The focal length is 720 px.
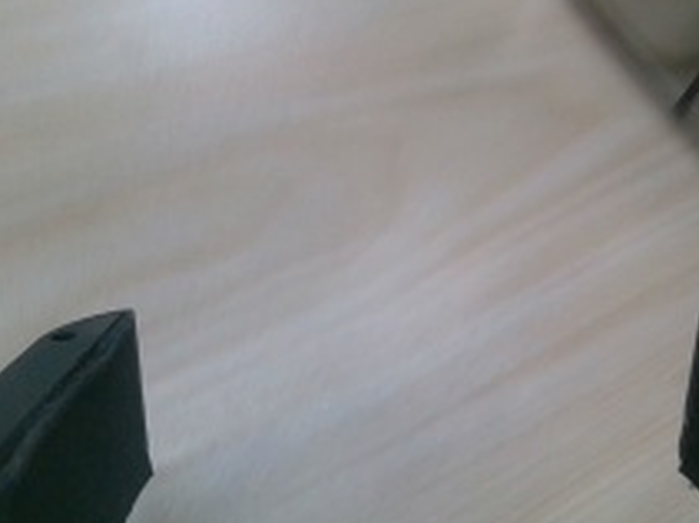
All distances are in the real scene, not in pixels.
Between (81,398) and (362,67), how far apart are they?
5.04 inches

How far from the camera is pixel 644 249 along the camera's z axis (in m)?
0.168

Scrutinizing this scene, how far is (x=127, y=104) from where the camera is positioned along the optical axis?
0.165m

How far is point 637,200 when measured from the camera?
0.176 m

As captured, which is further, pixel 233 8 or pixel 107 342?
pixel 233 8

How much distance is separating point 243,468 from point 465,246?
0.069 m

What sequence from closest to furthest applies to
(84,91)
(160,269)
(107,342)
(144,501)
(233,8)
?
(107,342) → (144,501) → (160,269) → (84,91) → (233,8)

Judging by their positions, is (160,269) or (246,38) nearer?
(160,269)

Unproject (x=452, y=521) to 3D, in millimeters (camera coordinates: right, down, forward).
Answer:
(19, 47, 128)

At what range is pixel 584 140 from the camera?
0.601 ft

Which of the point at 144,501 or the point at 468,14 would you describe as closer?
the point at 144,501

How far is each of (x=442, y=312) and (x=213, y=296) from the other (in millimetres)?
47

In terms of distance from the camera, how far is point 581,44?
20.2cm

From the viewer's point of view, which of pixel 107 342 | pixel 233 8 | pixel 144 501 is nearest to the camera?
pixel 107 342

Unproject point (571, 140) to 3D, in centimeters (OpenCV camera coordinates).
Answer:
(5.5, -3.0, 18.2)

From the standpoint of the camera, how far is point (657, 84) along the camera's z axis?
0.631 feet

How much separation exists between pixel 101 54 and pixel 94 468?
0.394ft

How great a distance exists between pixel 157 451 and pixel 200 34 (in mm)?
104

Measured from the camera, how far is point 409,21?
0.195 metres

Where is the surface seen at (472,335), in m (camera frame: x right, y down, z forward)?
(0.025, 0.016, 0.149)

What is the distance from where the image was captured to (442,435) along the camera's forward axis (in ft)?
0.448

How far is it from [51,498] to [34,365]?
0.051 feet

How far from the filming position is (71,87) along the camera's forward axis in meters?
0.164
